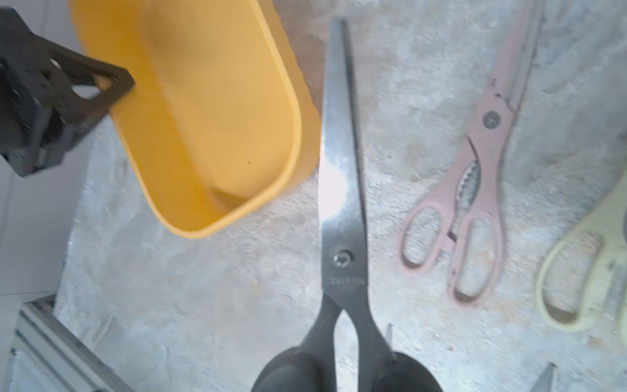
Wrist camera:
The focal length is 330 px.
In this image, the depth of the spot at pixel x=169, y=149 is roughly 373 mm.
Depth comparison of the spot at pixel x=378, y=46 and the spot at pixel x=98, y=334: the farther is the spot at pixel x=98, y=334.
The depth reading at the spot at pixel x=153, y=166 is 351 mm.
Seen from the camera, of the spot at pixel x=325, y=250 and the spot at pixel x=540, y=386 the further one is the spot at pixel x=540, y=386.
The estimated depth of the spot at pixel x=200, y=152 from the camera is 385 mm.
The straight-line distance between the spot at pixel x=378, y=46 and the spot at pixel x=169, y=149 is 234 mm.
